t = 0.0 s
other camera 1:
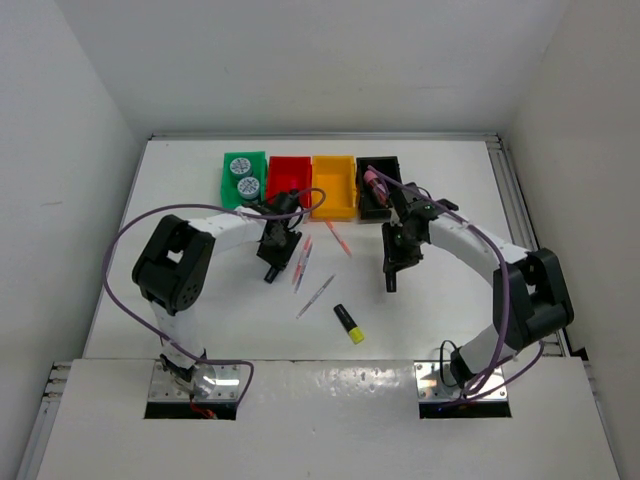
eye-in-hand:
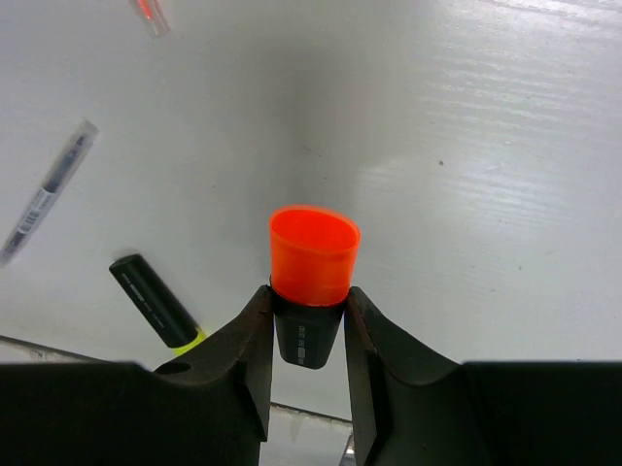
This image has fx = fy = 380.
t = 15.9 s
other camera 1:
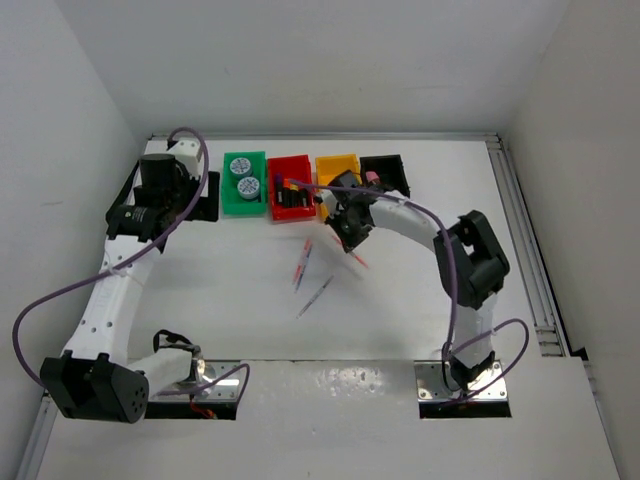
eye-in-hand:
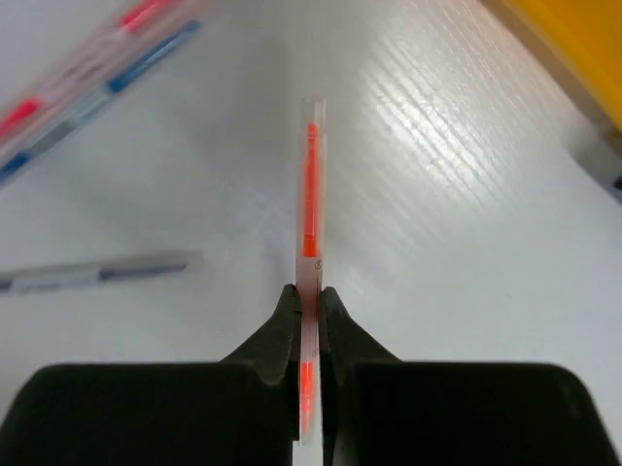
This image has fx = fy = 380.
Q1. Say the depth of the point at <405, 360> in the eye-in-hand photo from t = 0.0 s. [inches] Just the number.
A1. 3.0

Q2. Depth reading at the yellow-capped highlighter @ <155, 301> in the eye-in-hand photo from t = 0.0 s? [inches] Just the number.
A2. 10.0

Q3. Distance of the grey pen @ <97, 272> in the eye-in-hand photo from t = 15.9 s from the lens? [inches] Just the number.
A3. 7.8

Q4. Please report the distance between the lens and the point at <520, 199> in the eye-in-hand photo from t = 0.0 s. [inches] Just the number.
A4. 7.2

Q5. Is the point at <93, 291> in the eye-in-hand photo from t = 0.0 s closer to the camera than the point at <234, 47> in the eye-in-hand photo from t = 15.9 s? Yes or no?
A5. no

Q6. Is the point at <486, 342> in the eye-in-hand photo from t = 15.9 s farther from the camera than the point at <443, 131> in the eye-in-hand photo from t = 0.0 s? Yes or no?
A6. yes

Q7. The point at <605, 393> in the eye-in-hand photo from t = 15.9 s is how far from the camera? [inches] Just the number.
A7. 9.2

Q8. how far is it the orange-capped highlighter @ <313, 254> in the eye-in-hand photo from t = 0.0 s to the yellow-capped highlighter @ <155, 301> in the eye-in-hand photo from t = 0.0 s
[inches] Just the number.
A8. 7.1

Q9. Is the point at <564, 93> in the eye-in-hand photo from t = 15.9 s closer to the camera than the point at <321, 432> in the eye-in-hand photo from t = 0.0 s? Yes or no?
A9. yes

